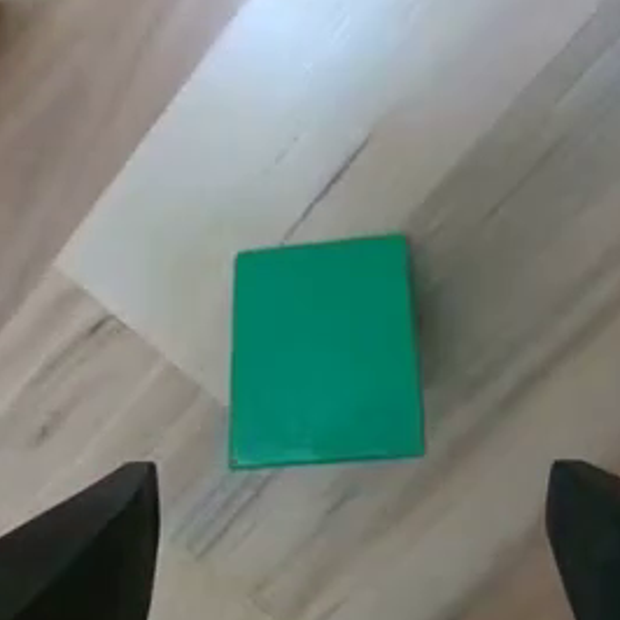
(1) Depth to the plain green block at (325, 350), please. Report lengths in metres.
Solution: around 0.123 m
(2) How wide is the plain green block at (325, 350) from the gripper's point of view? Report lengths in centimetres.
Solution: around 3.0 cm
